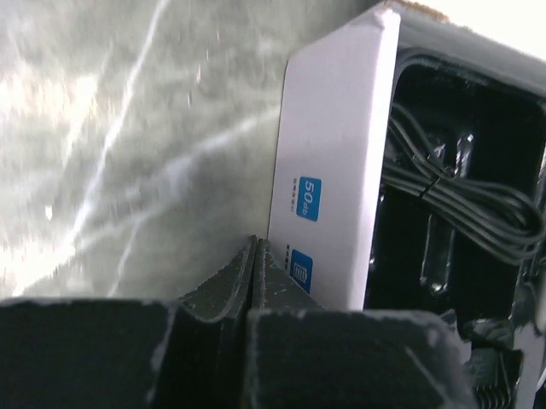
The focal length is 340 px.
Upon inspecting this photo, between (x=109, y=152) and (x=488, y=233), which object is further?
(x=488, y=233)

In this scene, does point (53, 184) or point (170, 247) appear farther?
point (170, 247)

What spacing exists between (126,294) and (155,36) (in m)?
0.101

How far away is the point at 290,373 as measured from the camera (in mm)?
30

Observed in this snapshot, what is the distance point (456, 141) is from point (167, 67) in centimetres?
13.5

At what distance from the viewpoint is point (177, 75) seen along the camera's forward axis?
13.0 cm

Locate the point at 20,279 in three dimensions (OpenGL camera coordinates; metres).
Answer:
(-0.090, -0.026, -0.118)

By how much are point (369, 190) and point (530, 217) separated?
10.5 cm

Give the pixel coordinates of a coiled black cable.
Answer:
(461, 201)

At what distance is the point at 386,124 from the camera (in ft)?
0.321

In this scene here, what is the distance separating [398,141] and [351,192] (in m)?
0.059

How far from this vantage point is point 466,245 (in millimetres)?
162

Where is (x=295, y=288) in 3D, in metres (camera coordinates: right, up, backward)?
(0.006, -0.022, -0.090)

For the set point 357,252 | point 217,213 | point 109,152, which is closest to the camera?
point 357,252

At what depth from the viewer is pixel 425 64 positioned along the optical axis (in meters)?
0.121

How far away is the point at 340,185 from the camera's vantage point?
4.27 inches

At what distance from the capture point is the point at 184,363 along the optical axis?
41 millimetres

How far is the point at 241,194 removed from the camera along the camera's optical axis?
0.148 meters
